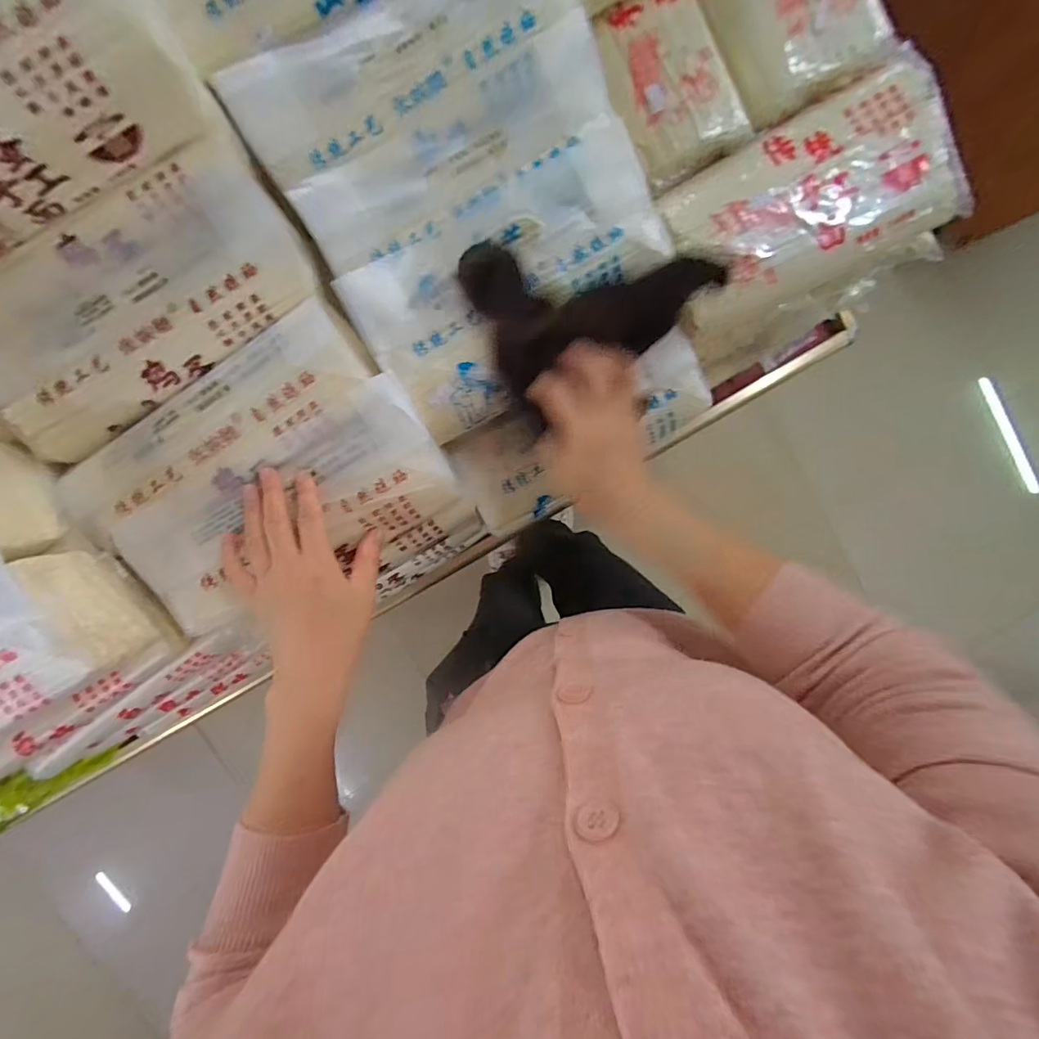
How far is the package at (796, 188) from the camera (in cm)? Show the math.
Endpoints: (673, 240), (945, 106)
Actual size ≈ 26.2 cm
Size in the image = √((945 − 673)² + (240 − 106)²) = 303 px
Focal length ≈ 500 px
Distance = focal length × actual size ÷ size in the image = 500 × 26.2 ÷ 303 = 43.2 cm
